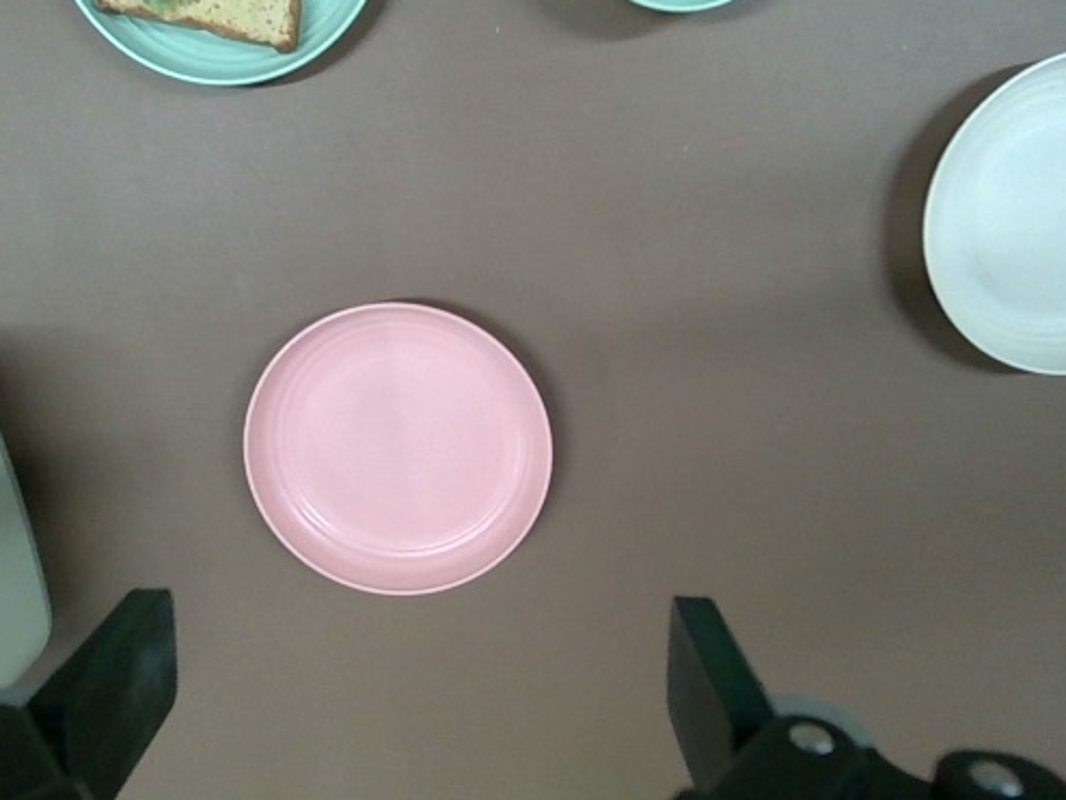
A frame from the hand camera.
estimated width of the pink plate: 0.20 metres.
